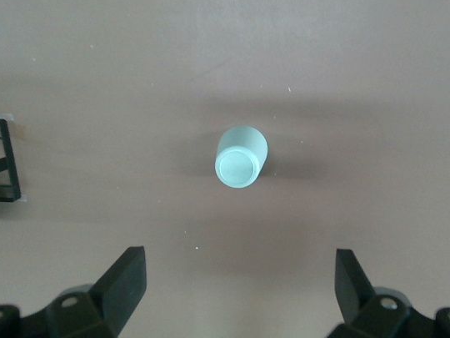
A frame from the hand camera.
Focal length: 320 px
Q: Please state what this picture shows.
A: The picture shows a pale mint-green, cup-like object on a plain greyish surface, with dark gripper parts at the bottom corners and a black object at the left edge.
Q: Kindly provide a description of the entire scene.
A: A smooth, greyish-beige surface with faint shadows and small specks fills most of the view, and a pale mint-green cylindrical object rests near the middle. Two black gripper fingers reach in from the lower corners. Part of a black, frame-like object is visible at the left edge.
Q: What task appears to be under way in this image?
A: Possibly approaching an object to grasp it.
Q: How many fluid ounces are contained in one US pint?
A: One US pint contains 16 US fluid ounces.
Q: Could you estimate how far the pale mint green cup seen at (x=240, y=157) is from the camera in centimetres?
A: 40.3 centimetres from the camera.
